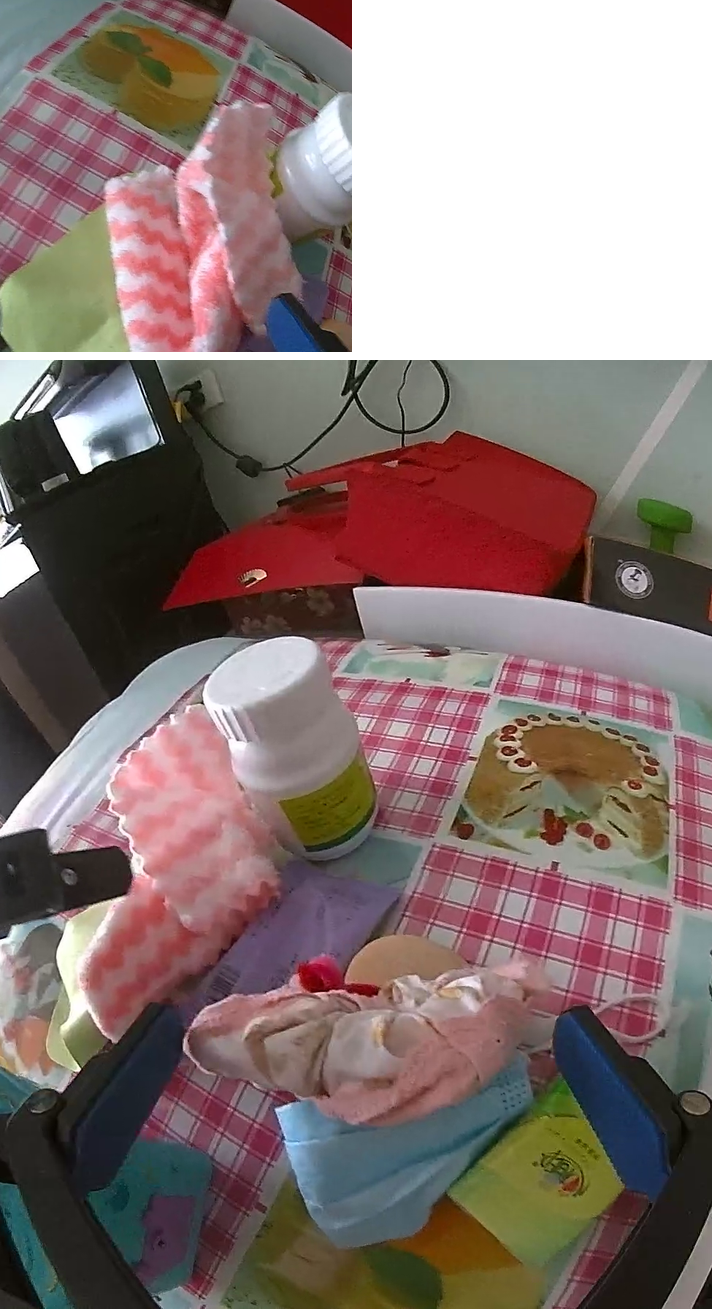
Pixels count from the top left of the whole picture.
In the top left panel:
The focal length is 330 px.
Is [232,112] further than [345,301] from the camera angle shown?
No

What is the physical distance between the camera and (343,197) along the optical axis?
144 millimetres

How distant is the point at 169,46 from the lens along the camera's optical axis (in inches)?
10.64

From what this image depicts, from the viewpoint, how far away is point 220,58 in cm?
28.3

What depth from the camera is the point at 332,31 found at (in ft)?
1.095

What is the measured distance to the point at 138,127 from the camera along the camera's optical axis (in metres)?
0.220

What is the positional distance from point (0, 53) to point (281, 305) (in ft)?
0.802

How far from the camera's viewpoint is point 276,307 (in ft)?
0.338

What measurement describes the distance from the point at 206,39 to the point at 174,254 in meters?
0.212

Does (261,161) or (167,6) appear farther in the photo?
(167,6)

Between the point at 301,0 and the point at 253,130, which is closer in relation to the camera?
the point at 253,130

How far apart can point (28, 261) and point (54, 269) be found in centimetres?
1.5

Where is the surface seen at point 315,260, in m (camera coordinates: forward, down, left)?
(0.218, 0.058, -0.102)

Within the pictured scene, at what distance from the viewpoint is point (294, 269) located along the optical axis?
157 millimetres

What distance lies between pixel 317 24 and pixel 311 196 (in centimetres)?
28.2

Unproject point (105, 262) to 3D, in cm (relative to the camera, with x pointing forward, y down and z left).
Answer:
(16.8, 4.6, 3.7)

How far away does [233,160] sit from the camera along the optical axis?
14.0 centimetres
